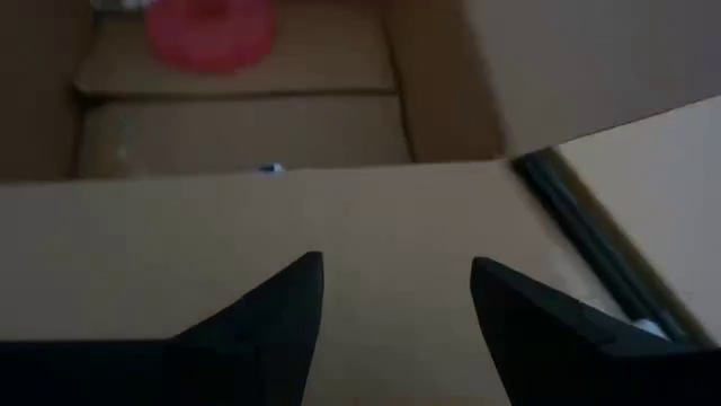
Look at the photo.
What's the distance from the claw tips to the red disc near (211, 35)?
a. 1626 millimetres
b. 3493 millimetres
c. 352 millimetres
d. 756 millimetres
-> c
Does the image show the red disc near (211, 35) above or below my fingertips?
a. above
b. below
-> a
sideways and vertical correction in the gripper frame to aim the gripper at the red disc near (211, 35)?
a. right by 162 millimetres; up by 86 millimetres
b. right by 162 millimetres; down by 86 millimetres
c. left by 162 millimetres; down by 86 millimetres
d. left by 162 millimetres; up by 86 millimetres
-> d
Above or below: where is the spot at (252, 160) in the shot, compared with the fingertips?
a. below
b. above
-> b
